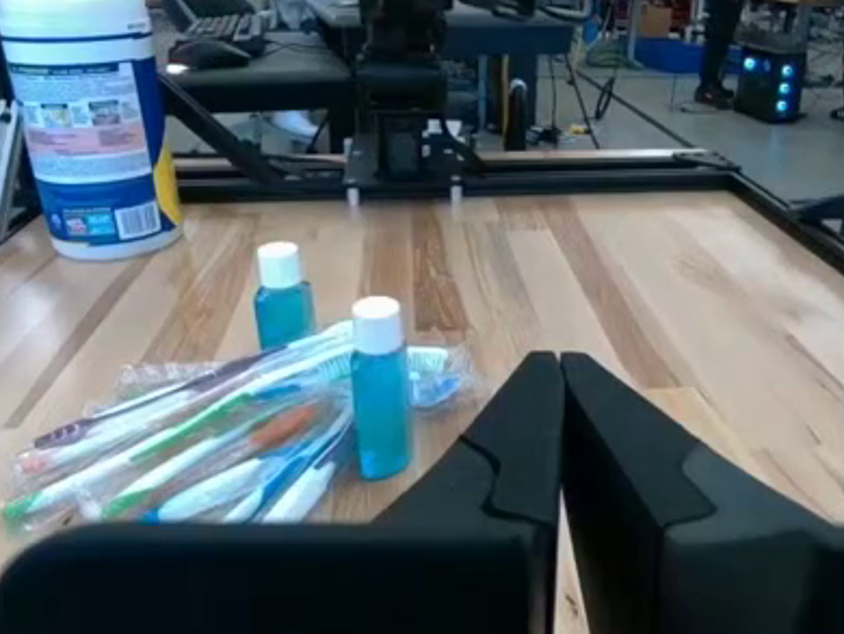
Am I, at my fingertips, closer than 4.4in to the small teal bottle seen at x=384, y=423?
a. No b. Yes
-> a. No
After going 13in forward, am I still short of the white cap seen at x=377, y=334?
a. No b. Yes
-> a. No
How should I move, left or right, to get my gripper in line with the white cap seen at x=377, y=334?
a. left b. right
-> a. left
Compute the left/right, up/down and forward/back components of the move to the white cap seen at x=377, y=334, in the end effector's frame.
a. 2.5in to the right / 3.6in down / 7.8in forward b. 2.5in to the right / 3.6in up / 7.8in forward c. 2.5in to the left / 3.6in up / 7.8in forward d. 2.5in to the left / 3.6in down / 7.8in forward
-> d. 2.5in to the left / 3.6in down / 7.8in forward
